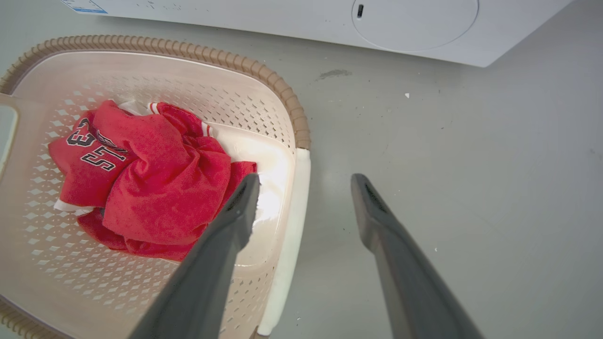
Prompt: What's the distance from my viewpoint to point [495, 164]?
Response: 12.5 in

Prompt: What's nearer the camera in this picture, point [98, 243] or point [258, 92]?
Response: point [258, 92]

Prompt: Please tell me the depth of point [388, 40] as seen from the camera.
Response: 11.4 in

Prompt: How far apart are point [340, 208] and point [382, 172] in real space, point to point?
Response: 3.1 in

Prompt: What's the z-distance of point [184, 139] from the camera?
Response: 11.9 in

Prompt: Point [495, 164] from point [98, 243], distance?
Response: 21.7 in

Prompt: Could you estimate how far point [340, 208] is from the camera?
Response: 13.0 in

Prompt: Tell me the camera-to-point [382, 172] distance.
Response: 13.1 in

